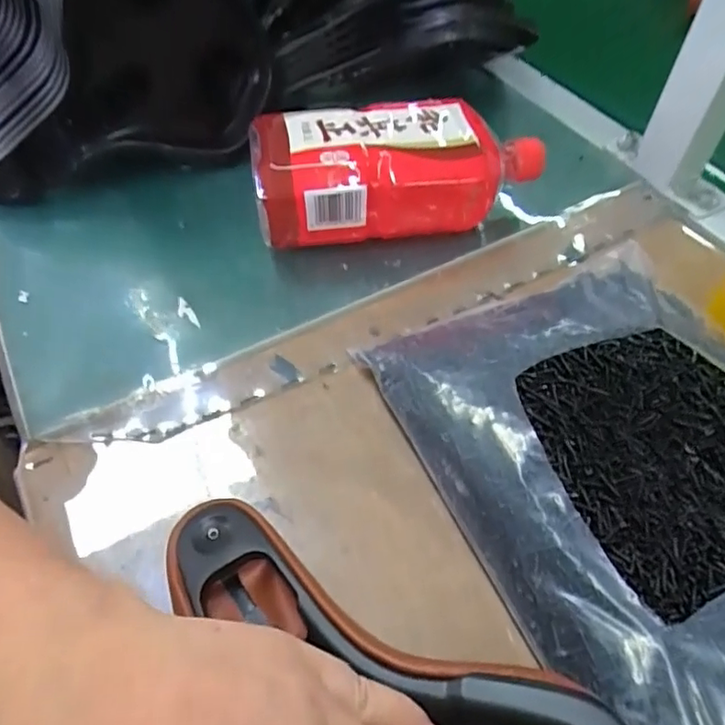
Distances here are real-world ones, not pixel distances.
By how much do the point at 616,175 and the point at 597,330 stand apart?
0.665 ft

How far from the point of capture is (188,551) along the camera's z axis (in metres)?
0.266

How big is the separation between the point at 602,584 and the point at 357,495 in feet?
0.429

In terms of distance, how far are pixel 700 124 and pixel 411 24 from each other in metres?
0.227

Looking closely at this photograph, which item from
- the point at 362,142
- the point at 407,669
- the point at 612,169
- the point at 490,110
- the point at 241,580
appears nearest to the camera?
the point at 407,669

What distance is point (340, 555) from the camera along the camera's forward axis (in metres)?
0.305

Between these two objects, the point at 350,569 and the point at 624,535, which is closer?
the point at 624,535

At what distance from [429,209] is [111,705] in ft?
1.110

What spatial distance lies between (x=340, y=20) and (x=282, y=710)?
0.523m

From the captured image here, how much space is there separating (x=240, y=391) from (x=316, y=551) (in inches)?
4.43

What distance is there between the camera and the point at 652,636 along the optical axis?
24.5 cm

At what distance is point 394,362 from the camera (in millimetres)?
351

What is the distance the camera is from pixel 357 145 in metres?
0.377

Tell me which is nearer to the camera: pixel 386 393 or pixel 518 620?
pixel 518 620

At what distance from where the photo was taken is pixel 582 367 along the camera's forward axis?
0.326 m

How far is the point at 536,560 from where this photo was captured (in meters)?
0.271

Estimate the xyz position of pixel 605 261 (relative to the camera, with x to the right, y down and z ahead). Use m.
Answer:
(0.167, -0.070, 0.398)

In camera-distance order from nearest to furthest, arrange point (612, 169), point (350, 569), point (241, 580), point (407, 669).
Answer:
point (407, 669) < point (241, 580) < point (350, 569) < point (612, 169)

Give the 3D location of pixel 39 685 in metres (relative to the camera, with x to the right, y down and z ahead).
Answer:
(-0.088, 0.088, 0.159)

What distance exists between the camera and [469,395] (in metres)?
0.319

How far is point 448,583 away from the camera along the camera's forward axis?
30.4cm

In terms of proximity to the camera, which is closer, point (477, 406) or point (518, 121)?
point (477, 406)

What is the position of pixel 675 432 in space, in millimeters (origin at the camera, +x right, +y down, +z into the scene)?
(162, 36, 301)
